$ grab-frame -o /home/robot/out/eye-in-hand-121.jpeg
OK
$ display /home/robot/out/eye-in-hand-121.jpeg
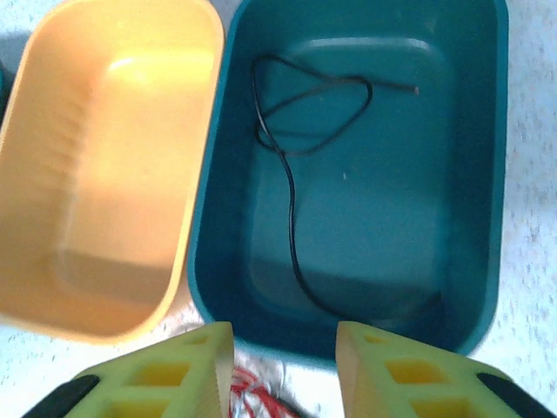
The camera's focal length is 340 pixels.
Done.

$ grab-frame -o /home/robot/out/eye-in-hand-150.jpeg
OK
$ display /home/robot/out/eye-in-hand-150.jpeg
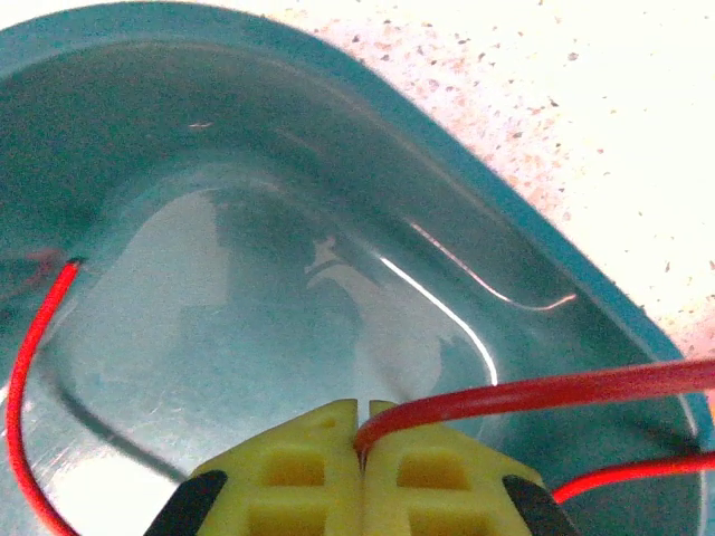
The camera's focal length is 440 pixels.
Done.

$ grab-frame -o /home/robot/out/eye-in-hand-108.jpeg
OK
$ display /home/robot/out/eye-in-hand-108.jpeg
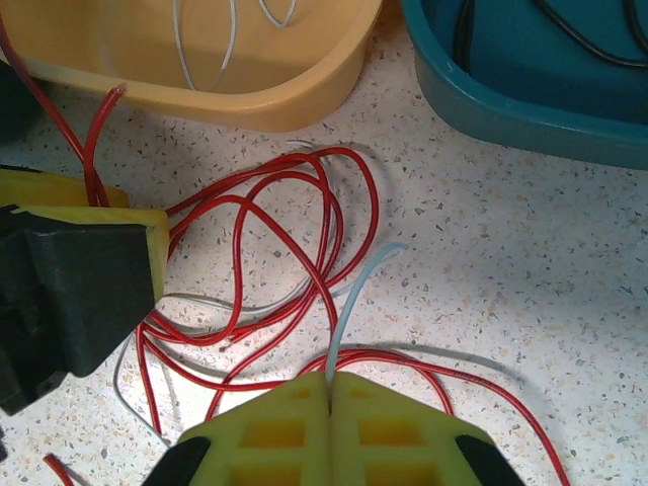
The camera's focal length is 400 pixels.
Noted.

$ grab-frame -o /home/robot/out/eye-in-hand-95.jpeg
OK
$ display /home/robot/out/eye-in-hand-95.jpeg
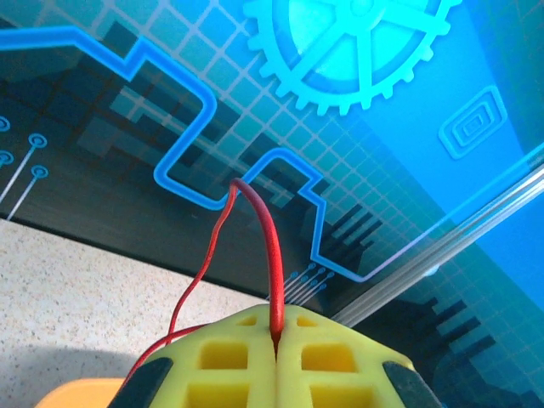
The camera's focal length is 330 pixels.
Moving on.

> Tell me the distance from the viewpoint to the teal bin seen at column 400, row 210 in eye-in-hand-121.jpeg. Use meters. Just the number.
0.238
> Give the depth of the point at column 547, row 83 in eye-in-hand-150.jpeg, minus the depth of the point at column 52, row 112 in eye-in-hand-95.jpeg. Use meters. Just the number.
-0.221
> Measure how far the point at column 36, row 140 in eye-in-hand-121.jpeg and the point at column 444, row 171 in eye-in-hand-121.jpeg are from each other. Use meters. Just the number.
0.309
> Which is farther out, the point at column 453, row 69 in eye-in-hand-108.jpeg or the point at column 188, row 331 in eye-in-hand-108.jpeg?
point at column 188, row 331 in eye-in-hand-108.jpeg
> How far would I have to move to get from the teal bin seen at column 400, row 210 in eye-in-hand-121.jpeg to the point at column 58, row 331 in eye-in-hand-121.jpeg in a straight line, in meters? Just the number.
0.235
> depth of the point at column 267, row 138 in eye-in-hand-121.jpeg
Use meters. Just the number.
0.267
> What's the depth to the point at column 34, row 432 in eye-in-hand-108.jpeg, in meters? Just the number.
0.207
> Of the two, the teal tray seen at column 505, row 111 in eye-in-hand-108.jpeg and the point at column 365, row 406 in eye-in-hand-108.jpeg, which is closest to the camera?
point at column 365, row 406 in eye-in-hand-108.jpeg
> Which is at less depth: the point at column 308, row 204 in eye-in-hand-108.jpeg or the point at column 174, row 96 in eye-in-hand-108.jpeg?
point at column 174, row 96 in eye-in-hand-108.jpeg
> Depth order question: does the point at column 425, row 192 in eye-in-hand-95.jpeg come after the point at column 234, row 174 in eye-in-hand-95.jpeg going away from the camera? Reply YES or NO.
YES
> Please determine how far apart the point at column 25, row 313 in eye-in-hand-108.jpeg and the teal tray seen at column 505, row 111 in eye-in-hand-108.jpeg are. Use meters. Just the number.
0.158
